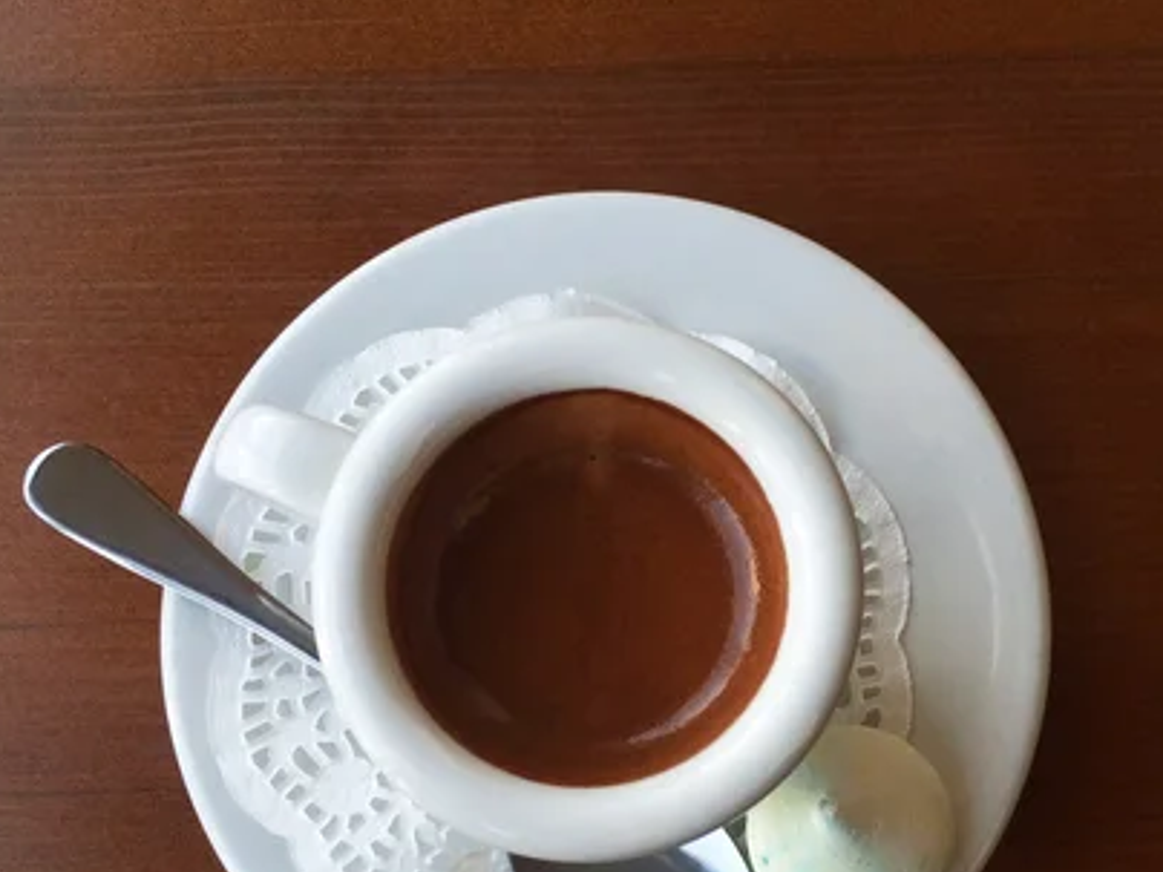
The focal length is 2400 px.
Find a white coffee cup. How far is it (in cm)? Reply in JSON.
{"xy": [407, 456], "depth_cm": 30.0}
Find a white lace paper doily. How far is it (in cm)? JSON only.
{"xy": [361, 804], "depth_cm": 33.3}
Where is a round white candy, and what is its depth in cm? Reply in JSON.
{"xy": [853, 833], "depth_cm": 31.6}
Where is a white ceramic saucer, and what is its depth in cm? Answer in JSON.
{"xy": [870, 418], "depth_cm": 34.0}
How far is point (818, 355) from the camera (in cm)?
34.0
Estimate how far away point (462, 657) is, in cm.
31.1
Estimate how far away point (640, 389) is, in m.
0.305
